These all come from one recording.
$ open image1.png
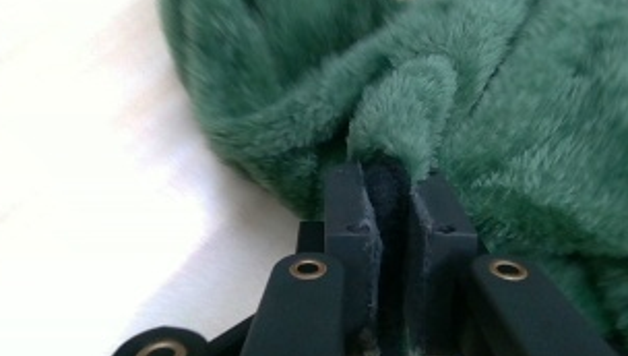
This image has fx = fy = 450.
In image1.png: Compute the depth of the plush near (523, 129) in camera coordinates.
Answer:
124 millimetres.
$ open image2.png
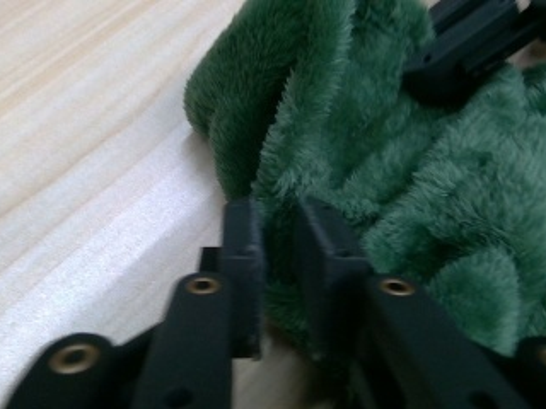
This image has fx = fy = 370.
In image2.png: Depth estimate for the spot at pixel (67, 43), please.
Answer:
144 millimetres.
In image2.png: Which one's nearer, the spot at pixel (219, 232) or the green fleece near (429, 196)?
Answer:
The green fleece near (429, 196).
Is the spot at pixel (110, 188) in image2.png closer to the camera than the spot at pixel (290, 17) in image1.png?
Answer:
Yes.
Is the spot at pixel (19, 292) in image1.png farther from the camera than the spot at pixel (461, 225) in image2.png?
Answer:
Yes.
